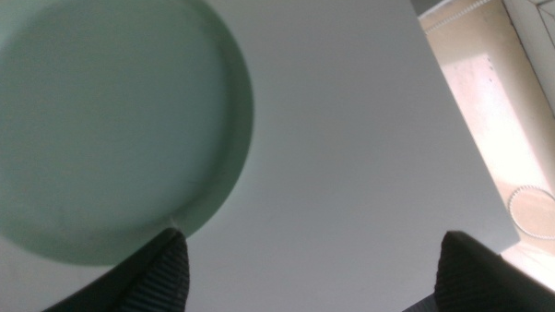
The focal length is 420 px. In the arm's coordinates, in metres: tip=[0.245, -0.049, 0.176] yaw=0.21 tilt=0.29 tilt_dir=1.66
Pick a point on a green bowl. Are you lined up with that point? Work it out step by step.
Green bowl: at (108, 121)
Where the gripper would land: (291, 175)
Error right in the picture ≈ -0.126 m
Error up in the picture ≈ 0.038 m
Picture right, in the arm's axes = (cos(yaw), sin(yaw)) = (cos(0.21), sin(0.21)) = (0.978, 0.208)
Picture up, in the arm's axes = (-sin(yaw), cos(yaw)) = (-0.208, 0.978)
Move = error right × picture right + error up × picture up = -0.126 × (0.978, 0.208) + 0.038 × (-0.208, 0.978) = (-0.131, 0.011) m
Target = tip + move = (0.245, -0.049) + (-0.131, 0.011) = (0.114, -0.038) m
Length of the move = √((-0.131)² + 0.011²) = 0.131 m
Lined up (within 0.02 m)? 0.131 ≥ 0.02, so no
